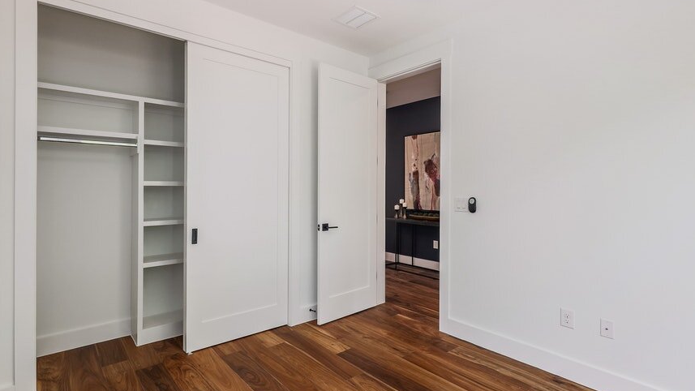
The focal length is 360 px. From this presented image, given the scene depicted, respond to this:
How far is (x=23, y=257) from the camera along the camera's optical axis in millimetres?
1972

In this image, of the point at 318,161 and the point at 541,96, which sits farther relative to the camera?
the point at 318,161

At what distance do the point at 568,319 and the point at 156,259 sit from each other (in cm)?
305

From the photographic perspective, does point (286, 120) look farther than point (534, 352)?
Yes

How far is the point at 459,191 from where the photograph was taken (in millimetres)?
3094

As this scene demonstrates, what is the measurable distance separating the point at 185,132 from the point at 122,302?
5.02ft

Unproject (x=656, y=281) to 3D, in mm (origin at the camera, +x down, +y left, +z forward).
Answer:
(487, -1741, 2170)

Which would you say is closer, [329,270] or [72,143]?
[72,143]

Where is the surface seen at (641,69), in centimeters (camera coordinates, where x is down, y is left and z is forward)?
(-74, -170, 220)

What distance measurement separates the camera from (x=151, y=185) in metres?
2.82

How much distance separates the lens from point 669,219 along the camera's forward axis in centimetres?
213

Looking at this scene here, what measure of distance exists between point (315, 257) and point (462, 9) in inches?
96.7

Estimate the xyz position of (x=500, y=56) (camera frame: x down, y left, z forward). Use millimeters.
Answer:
(-1057, -1155, 2809)

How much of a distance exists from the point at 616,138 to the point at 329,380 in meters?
2.32

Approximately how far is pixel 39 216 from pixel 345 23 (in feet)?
9.25

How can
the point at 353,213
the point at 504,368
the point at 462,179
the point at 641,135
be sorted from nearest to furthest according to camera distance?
the point at 641,135 < the point at 504,368 < the point at 462,179 < the point at 353,213

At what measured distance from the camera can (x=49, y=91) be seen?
2483 millimetres

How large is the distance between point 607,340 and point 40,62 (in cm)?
425

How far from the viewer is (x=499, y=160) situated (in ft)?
9.31

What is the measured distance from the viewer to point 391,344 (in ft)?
9.65

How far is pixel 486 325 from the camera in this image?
9.62 ft

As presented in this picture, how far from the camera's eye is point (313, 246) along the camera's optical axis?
3478 millimetres

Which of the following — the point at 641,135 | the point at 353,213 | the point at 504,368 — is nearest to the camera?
the point at 641,135
